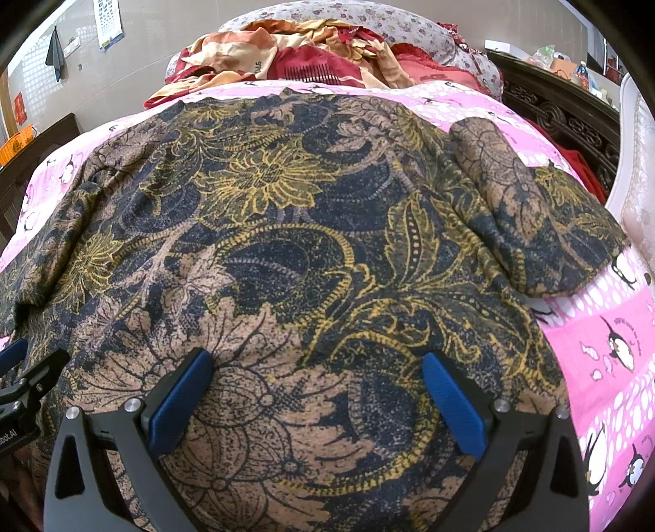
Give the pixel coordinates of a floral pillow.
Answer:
(389, 20)

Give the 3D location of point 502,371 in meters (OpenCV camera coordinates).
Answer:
(0.085, 0.042, 0.086)

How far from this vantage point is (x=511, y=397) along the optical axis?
7.7 centimetres

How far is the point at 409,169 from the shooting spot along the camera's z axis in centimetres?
15.4

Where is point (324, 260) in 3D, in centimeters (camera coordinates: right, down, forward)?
(0.4, -1.0, 13.0)

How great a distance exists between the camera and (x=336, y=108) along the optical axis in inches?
7.77

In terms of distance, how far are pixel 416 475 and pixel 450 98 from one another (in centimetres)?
48.0

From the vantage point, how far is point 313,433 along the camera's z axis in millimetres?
83

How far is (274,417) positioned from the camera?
3.42 inches

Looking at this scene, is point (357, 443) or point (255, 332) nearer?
point (357, 443)

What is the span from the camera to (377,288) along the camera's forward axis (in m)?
0.12

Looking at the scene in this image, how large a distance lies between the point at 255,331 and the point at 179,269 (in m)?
0.06

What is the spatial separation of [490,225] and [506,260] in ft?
0.08

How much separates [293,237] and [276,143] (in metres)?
0.10

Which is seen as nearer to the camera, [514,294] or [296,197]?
[514,294]

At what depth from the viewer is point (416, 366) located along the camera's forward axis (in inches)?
3.93

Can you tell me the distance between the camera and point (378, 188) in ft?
0.50

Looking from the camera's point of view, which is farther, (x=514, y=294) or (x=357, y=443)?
(x=514, y=294)
